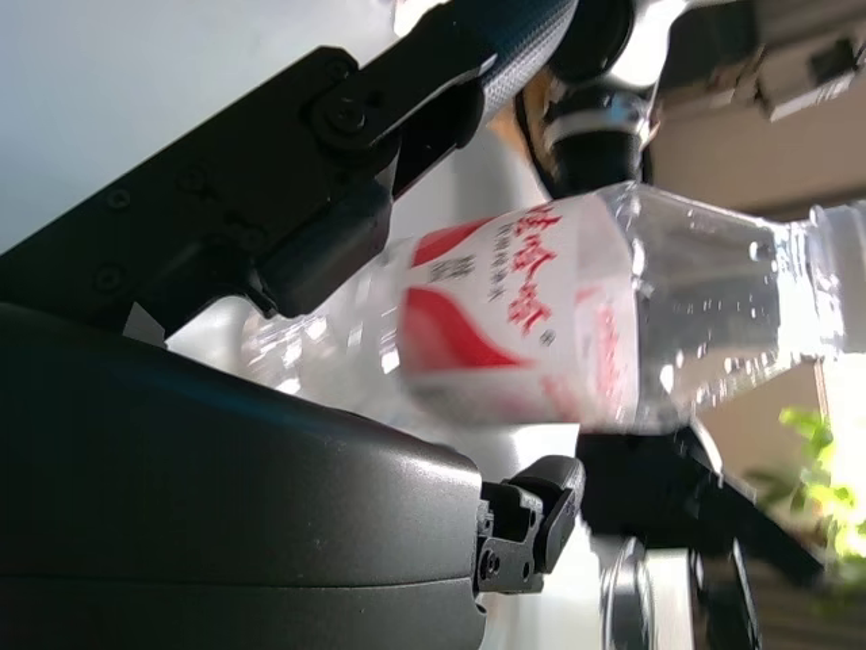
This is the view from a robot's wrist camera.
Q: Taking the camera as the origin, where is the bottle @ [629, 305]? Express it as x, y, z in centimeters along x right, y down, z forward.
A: (5.3, -0.6, 15.1)
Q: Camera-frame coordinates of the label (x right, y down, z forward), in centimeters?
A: (2.3, 0.1, 16.3)
